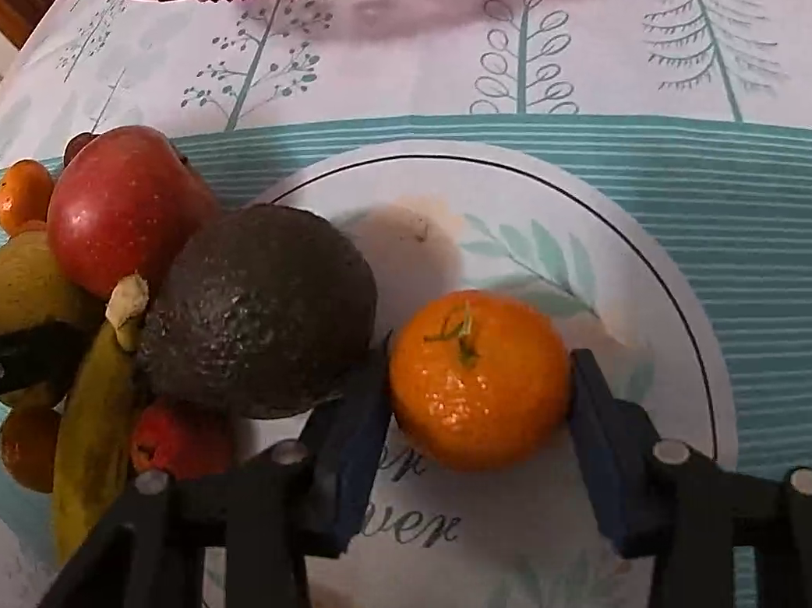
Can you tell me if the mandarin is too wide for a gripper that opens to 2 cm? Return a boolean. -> True
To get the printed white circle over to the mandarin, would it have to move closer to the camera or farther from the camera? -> closer
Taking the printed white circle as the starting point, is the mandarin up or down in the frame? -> down
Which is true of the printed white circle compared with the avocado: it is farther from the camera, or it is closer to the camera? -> farther
